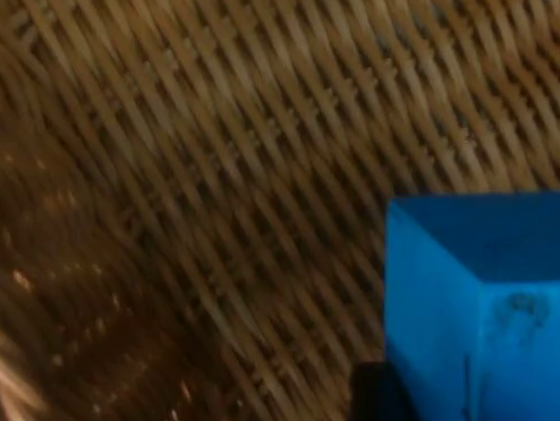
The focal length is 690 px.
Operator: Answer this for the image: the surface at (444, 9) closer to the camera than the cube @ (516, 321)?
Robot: Nope.
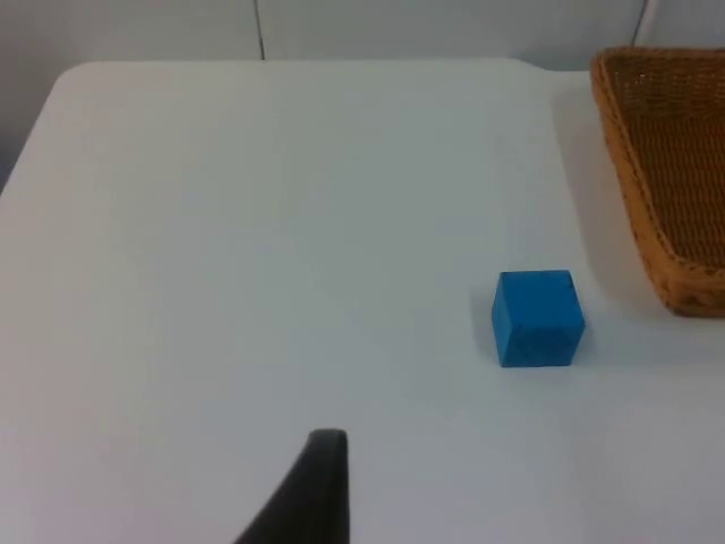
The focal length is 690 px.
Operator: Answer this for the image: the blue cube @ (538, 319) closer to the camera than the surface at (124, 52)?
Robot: Yep.
